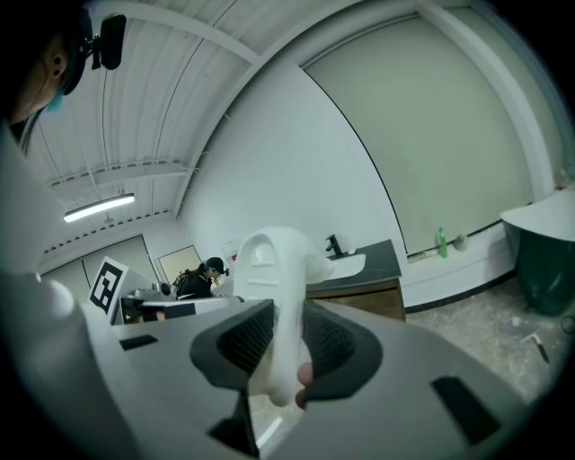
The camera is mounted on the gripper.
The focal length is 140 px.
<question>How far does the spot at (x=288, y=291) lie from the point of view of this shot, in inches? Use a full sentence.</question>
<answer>The range from the camera to the spot at (x=288, y=291) is 4.0 inches.</answer>
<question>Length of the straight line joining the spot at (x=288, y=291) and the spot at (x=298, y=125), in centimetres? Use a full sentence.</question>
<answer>From the spot at (x=288, y=291) to the spot at (x=298, y=125) it is 126.9 centimetres.</answer>
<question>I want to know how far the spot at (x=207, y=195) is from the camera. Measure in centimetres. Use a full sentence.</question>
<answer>In this image, the depth of the spot at (x=207, y=195) is roughly 199.3 centimetres.</answer>
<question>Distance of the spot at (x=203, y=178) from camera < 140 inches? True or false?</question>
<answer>True</answer>
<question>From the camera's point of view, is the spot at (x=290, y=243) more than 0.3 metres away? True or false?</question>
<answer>False</answer>
